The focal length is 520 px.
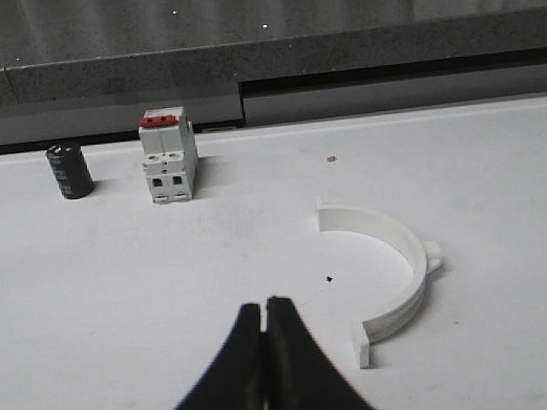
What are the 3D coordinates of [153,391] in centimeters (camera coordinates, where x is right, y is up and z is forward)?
(-6.8, -10.7, 29.7)

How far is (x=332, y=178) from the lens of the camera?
1.535 ft

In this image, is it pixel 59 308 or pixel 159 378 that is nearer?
pixel 159 378

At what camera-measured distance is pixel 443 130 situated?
52.0cm

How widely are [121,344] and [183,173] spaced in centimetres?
16.6

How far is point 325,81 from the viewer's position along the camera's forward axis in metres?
0.563

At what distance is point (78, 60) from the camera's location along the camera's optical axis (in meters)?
0.512

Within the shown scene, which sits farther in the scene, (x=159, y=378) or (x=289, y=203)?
(x=289, y=203)

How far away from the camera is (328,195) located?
1.464 ft

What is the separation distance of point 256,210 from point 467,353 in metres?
0.204

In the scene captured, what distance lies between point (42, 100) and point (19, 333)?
0.913 feet

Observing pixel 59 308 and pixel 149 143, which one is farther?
pixel 149 143

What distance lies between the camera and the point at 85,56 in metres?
0.523

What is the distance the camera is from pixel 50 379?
31.2cm

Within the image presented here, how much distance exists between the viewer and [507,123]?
1.703 feet

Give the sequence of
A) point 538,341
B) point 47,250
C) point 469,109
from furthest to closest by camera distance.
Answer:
point 469,109
point 47,250
point 538,341

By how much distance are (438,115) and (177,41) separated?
0.282 m

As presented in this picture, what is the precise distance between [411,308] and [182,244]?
184 millimetres

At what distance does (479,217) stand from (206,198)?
0.226m

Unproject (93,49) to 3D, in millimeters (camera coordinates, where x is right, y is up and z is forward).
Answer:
(-187, 162, 538)

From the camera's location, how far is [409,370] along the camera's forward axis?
29.2 centimetres

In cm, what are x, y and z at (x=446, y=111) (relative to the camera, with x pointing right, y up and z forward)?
(18.4, 9.9, 55.5)

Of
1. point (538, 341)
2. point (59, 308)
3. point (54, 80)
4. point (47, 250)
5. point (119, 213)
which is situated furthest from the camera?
point (54, 80)
